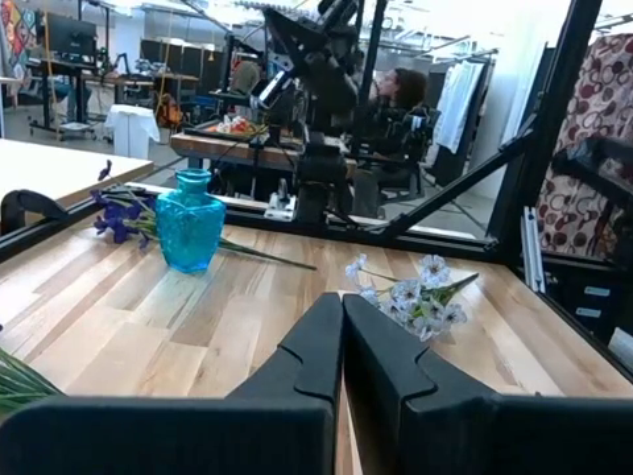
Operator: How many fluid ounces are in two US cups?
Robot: There are 16 US fluid ounces in two US cups.
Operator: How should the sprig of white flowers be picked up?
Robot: By the stem, with a light grip
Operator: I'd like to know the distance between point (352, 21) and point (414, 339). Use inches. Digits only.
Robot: 27.0
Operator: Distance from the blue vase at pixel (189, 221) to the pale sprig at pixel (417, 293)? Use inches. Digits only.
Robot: 10.9
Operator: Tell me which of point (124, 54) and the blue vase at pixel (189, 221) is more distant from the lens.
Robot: point (124, 54)
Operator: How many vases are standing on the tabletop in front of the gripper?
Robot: Just one
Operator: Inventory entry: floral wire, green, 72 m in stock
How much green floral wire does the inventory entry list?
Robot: The entry lists 72 m of green floral wire.
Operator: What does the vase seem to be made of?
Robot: It seems to be made of textured, see-through glass.
